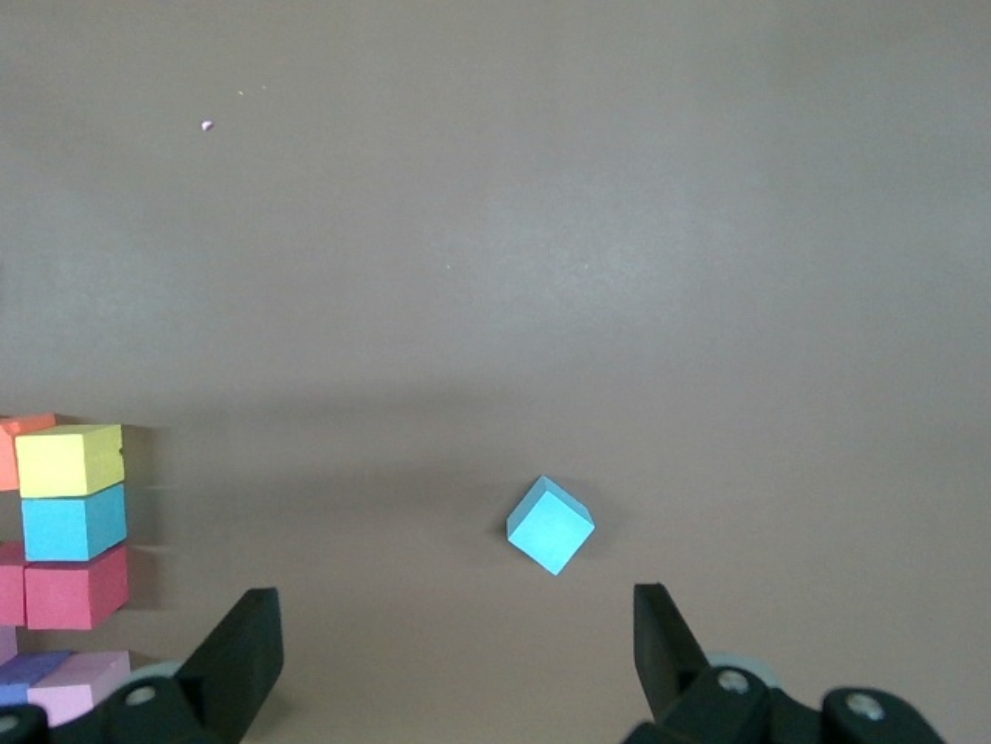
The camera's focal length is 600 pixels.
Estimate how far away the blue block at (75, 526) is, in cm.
56.2
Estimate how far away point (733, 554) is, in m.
0.625
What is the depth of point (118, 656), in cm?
62.4
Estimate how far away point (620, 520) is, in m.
0.621
